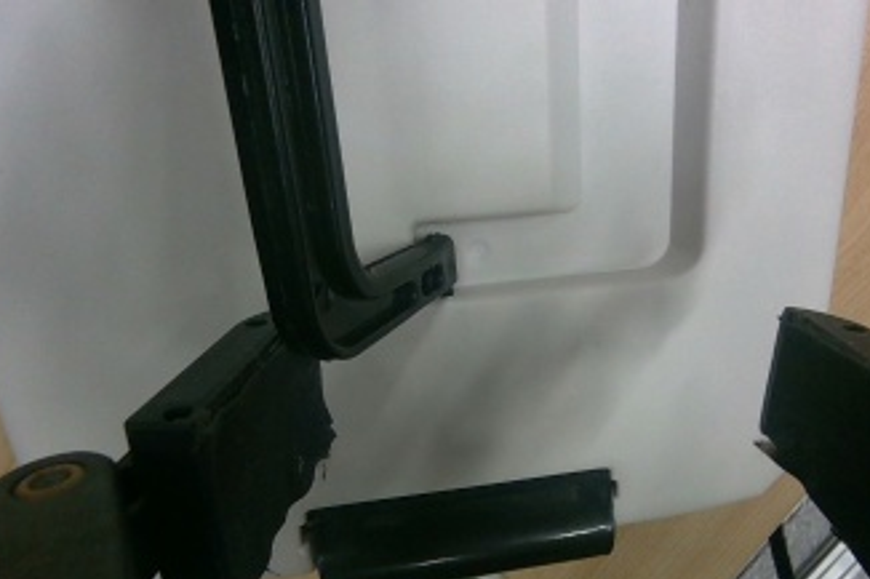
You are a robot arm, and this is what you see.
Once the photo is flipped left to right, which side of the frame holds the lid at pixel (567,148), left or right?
left
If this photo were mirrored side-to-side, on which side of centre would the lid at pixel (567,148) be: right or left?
left
